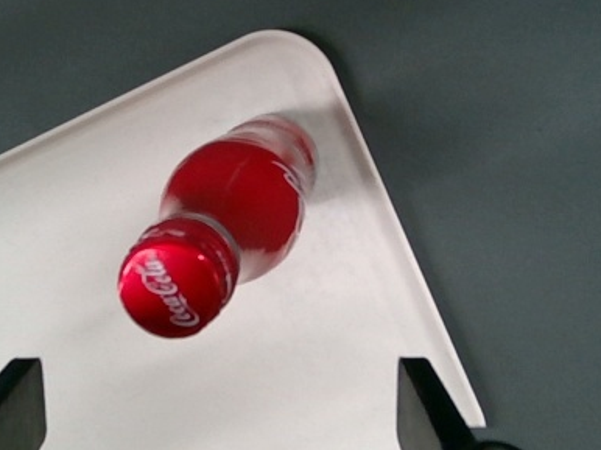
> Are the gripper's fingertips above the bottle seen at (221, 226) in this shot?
no
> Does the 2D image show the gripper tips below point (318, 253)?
yes
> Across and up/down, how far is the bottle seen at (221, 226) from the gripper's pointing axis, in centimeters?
0.1 centimeters to the right, then 3.2 centimeters up
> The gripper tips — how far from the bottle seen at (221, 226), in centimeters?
approx 4.1 centimeters
